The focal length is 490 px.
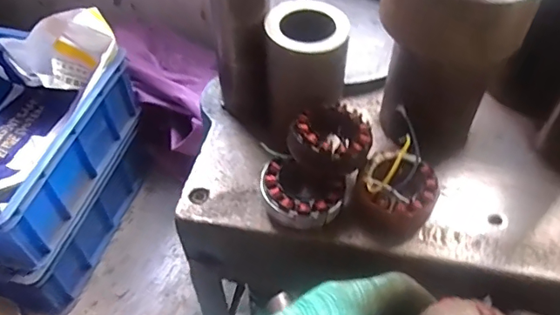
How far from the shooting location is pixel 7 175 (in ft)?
3.034

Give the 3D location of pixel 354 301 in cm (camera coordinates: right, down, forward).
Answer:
(5.0, 9.6, 31.9)

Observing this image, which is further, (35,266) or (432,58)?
(35,266)

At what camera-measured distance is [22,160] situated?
3.115 ft

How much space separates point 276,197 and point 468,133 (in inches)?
10.47

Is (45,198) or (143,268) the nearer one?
(45,198)

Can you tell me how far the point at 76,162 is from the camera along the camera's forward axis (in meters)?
0.857

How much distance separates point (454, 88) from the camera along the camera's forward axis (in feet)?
1.563

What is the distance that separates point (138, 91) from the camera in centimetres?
99.7

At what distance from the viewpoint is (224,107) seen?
24.57 inches

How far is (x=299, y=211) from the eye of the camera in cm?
48.2

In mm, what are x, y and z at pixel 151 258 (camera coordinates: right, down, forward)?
(-246, 198, 981)

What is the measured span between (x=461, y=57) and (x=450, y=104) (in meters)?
0.066

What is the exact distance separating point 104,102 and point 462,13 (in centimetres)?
66.9

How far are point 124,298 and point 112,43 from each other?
45.6cm

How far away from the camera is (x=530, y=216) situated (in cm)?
51.6

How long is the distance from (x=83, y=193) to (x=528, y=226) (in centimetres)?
72.0

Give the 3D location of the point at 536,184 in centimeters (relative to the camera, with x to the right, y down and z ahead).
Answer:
(30.0, 3.2, 54.2)

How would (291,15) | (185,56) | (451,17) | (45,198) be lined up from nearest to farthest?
(451,17) → (291,15) → (45,198) → (185,56)

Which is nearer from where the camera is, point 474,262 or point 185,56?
point 474,262

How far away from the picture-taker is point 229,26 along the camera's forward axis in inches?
20.83

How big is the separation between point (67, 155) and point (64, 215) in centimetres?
10.3

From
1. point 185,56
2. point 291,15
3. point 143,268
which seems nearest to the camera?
point 291,15
